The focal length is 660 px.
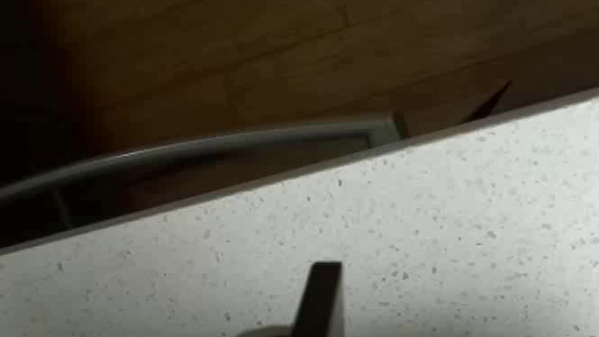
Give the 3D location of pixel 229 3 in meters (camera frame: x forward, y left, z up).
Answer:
(1.551, 0.152, 0.368)

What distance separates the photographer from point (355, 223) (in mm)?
511

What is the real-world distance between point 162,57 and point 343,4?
466 mm

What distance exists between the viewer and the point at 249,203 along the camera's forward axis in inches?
21.23

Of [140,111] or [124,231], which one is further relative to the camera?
[140,111]

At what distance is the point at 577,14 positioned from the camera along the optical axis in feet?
4.155

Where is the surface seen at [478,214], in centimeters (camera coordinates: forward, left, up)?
(47.3, -13.2, -3.3)

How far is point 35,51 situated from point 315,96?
69.0 cm

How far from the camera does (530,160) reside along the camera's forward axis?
1.478 ft

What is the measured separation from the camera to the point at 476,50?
4.454 feet

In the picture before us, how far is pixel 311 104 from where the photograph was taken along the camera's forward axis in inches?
60.09

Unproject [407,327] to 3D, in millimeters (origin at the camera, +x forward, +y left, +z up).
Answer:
(518, -86, -128)

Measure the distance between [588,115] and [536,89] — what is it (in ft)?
3.103

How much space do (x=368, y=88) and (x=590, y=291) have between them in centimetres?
104.0

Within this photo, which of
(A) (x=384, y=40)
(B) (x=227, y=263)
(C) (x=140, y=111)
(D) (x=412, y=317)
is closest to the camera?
(D) (x=412, y=317)

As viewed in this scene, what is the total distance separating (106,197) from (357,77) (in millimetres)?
638

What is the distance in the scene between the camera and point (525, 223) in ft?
1.521

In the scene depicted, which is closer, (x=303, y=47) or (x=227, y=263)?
(x=227, y=263)

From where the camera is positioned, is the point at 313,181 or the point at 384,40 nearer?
the point at 313,181

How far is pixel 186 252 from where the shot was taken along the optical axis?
0.573 m

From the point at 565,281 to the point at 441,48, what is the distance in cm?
98.4

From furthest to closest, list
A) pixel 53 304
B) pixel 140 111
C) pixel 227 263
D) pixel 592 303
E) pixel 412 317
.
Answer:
pixel 140 111 > pixel 53 304 > pixel 227 263 > pixel 412 317 > pixel 592 303

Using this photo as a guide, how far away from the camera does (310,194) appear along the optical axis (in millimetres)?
518
